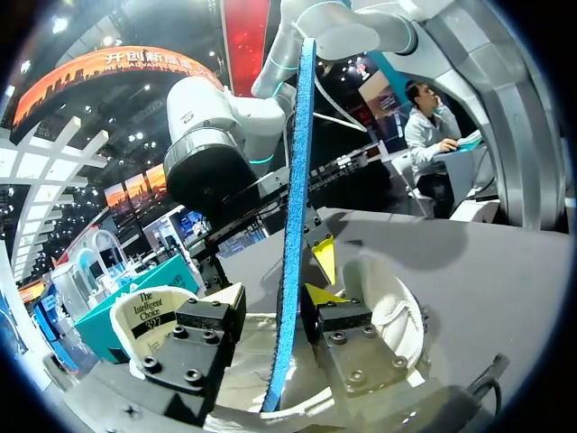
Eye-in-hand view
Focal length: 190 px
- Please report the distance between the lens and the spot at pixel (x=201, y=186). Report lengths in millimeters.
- 141 mm.
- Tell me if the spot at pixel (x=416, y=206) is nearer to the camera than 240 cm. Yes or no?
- Yes.
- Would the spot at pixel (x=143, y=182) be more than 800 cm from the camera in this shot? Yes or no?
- No.
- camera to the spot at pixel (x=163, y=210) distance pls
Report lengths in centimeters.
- 486.5 cm.
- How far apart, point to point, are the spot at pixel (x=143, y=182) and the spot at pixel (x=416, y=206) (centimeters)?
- 638.5 cm.
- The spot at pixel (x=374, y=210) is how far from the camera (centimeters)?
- 248.8 cm.
